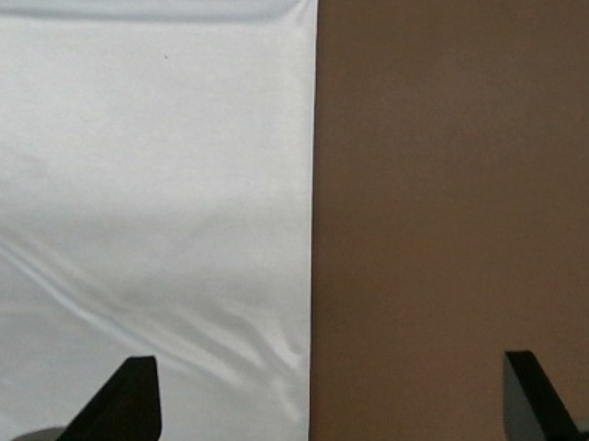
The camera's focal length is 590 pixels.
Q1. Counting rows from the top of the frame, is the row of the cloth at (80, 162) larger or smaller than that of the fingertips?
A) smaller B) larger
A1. A

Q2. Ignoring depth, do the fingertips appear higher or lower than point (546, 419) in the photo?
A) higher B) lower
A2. A

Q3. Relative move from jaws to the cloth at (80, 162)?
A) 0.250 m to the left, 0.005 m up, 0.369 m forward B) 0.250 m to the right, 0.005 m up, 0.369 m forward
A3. A

